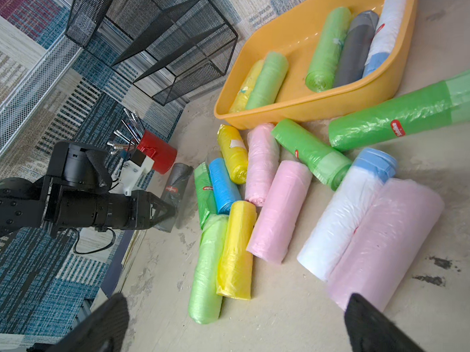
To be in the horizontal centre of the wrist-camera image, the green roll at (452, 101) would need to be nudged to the left.
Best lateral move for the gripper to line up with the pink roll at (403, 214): right.
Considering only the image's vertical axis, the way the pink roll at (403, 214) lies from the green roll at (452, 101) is down.
